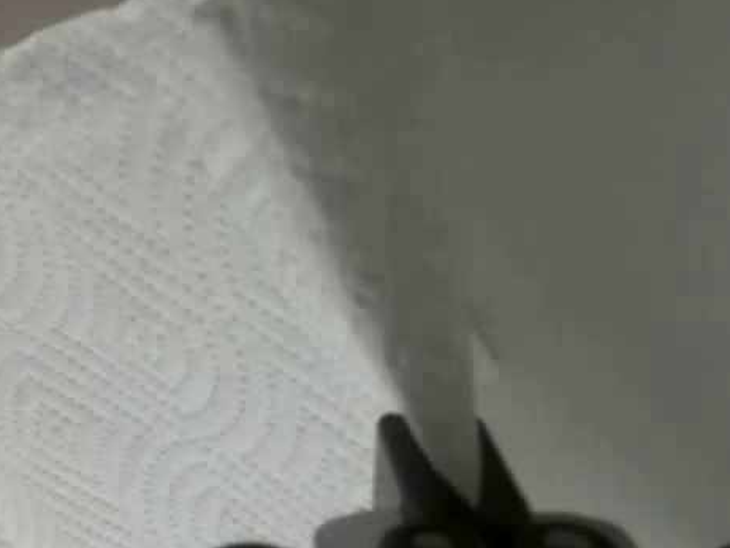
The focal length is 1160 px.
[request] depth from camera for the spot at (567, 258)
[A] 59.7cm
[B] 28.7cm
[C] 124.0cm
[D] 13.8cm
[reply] B
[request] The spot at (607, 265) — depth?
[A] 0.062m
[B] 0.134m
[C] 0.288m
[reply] C
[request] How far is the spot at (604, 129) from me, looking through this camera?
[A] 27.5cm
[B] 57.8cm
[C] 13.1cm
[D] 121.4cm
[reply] A
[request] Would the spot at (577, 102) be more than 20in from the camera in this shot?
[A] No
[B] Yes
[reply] A
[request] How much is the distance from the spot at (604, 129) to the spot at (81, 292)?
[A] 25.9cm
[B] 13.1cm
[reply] B
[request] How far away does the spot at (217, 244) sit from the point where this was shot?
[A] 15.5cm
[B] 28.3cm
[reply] B
